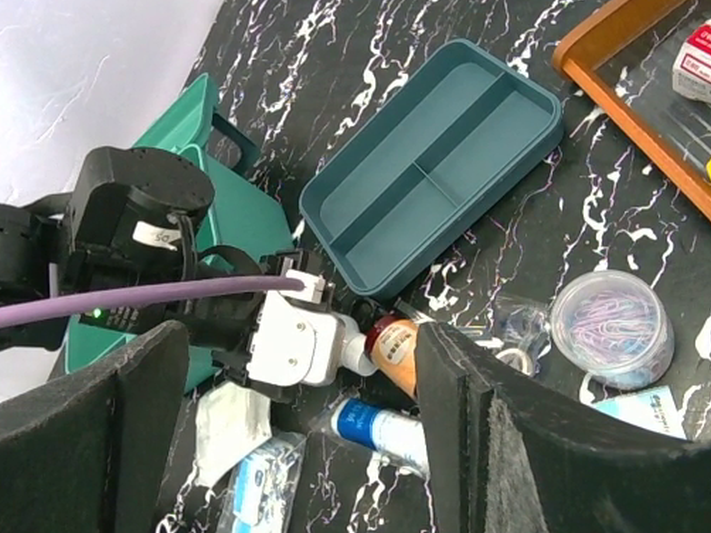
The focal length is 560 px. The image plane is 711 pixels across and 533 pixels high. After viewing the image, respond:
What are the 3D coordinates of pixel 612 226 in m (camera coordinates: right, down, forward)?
(0.176, -0.028, 0.389)

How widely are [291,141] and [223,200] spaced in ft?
0.578

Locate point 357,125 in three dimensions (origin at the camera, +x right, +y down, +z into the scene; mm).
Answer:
(2, -146, 581)

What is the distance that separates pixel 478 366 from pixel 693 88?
359 mm

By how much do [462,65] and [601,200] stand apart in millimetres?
198

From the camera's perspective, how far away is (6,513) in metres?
0.061

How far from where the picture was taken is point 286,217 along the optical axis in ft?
1.950

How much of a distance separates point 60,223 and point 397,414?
10.36 inches

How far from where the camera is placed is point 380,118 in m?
0.531

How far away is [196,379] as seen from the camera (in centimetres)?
56.1

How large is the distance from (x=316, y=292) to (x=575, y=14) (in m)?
0.342

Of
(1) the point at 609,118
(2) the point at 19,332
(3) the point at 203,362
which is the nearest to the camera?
(2) the point at 19,332

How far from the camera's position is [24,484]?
65 millimetres

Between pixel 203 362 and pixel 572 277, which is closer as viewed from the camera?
pixel 572 277

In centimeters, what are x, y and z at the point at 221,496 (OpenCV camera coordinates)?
(-12.4, 21.4, 50.9)

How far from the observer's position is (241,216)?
505mm

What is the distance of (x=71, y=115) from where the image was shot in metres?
0.777

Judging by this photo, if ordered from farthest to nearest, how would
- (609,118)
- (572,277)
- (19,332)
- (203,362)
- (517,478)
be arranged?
(203,362), (609,118), (572,277), (19,332), (517,478)

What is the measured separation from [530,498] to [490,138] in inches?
17.09

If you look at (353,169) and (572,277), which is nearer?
(572,277)

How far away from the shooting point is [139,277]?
0.327m

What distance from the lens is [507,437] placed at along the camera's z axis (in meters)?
0.077

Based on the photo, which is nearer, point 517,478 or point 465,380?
point 517,478
